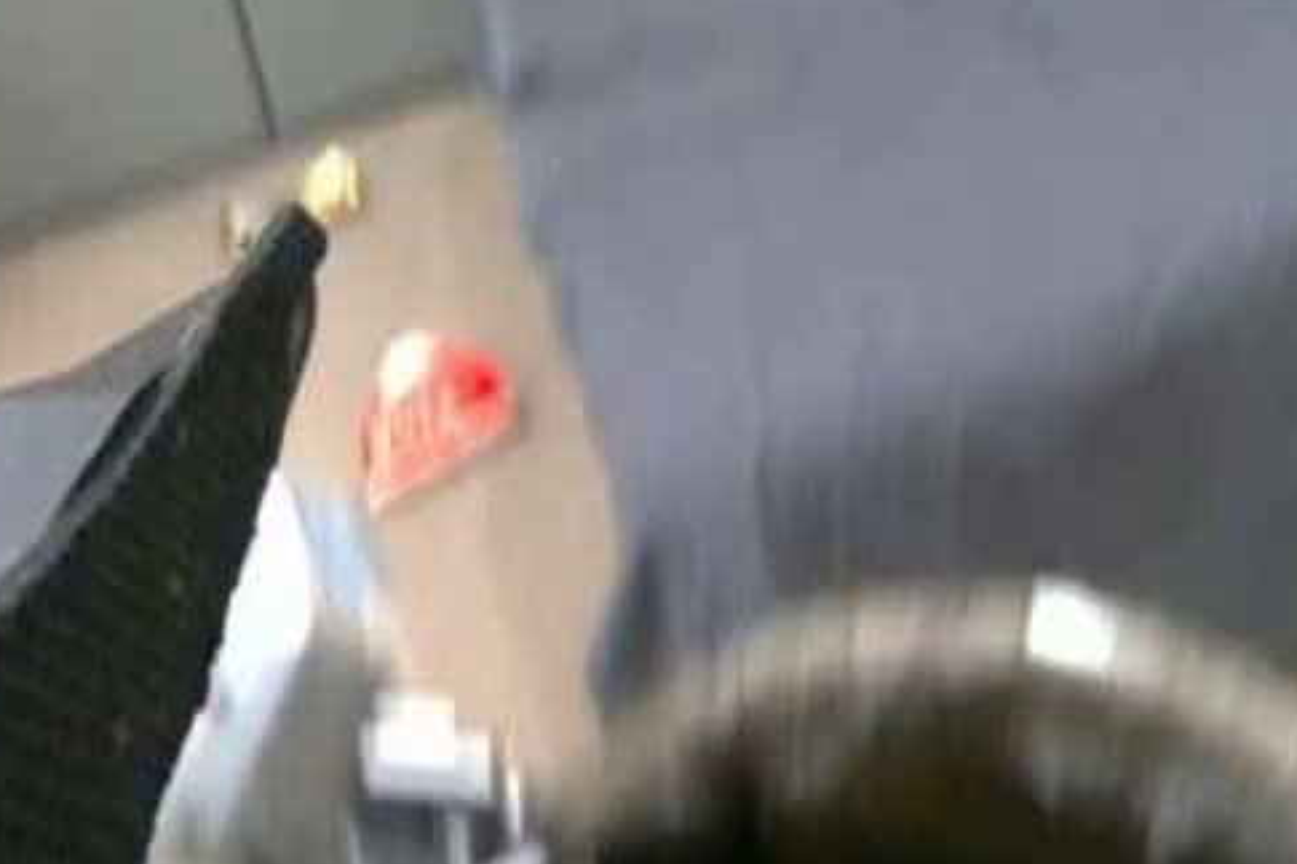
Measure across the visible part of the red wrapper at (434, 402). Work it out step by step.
True span ~ 16.6 cm
Edge pixels: (357, 441), (505, 367)
Span in pixels = sqrt((505 - 357)**2 + (441 - 367)**2) = 165 px
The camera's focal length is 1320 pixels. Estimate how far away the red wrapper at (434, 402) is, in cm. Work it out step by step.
Distance = focal length * true span / span in pixels = 1320 * 16.6 / 165 = 132.8 cm
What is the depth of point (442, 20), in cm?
189.7
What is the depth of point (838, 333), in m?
0.778
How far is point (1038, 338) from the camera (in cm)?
74.0
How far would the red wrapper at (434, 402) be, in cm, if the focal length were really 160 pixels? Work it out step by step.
Distance = focal length * true span / span in pixels = 160 * 16.6 / 165 = 16.1 cm
